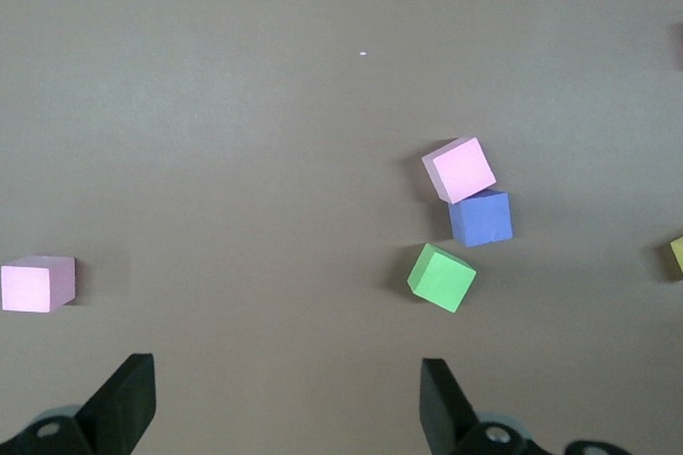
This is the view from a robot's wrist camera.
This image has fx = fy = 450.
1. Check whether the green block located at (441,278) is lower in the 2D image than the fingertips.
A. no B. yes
A
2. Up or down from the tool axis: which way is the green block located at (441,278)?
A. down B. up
A
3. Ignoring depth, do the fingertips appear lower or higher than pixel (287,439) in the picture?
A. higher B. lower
A
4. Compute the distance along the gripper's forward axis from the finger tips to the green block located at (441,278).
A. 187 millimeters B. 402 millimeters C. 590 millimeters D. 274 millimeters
B
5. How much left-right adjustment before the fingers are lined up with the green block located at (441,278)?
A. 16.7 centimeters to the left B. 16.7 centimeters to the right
B
